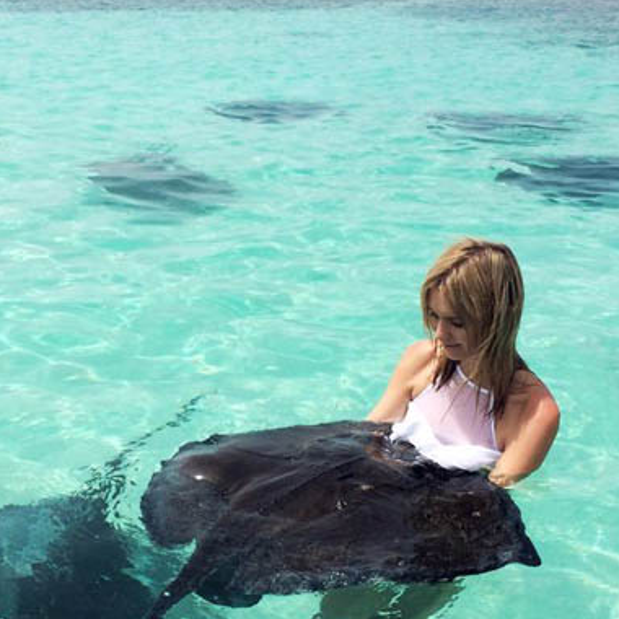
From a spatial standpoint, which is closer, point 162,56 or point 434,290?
point 434,290

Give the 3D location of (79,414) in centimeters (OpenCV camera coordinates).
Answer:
(-149, 68, 628)

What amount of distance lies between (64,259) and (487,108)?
1024 cm

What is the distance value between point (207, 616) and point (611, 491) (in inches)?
102

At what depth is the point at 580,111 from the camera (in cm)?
1698

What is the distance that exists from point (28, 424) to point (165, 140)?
27.8 feet

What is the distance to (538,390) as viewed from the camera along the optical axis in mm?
3482

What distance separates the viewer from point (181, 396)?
6.63 m

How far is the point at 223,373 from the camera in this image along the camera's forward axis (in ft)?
22.8

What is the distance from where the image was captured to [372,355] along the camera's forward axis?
7.31m

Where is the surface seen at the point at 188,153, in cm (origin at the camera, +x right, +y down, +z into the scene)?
(-162, -207, 1317)

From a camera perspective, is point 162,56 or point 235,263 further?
point 162,56

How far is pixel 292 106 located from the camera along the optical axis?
16.9 meters

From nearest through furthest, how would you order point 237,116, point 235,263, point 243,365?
point 243,365, point 235,263, point 237,116

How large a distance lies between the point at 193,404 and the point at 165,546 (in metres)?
3.09

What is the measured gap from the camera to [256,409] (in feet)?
21.0

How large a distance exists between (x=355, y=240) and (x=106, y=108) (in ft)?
26.8

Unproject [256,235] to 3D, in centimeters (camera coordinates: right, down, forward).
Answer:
(-53, -74, 991)

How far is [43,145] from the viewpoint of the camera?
533 inches

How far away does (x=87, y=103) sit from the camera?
55.8ft

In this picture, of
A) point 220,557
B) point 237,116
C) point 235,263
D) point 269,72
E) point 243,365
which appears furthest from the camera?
point 269,72

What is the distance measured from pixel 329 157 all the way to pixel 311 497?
33.5 feet

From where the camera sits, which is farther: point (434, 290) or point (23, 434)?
point (23, 434)
